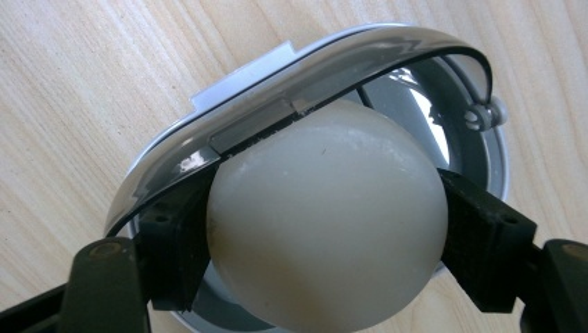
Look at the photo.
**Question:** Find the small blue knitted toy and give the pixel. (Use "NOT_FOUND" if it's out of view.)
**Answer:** NOT_FOUND

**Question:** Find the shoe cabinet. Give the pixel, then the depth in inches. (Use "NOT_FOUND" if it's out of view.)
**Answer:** NOT_FOUND

